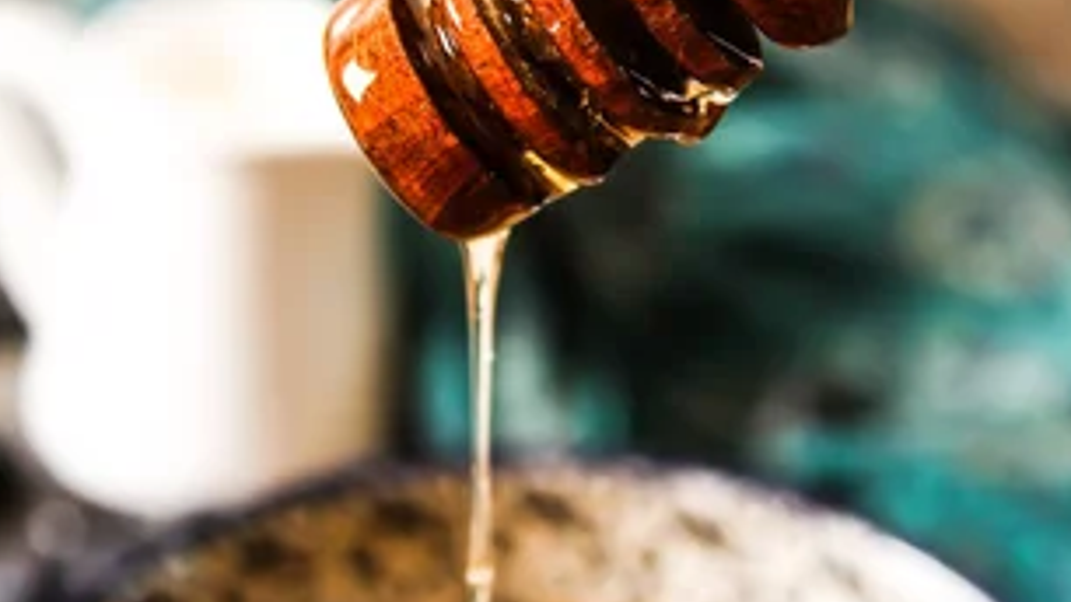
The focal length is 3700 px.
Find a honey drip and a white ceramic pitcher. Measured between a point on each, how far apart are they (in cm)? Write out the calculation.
Honey drip: pixel (481, 463), depth: about 46.8 cm
White ceramic pitcher: pixel (173, 236), depth: about 56.0 cm
Difference across the image: about 5.6 cm
Depth difference = 56.0 - 46.8 = 9.2 cm
Distance = sqrt(difference across the image^2 + depth difference^2) = sqrt(5.6^2 + 9.2^2) = 10.8 cm
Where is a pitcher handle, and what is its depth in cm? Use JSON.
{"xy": [8, 127], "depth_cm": 60.0}
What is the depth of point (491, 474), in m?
0.499
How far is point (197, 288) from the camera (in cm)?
56.1
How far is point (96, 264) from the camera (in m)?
0.569
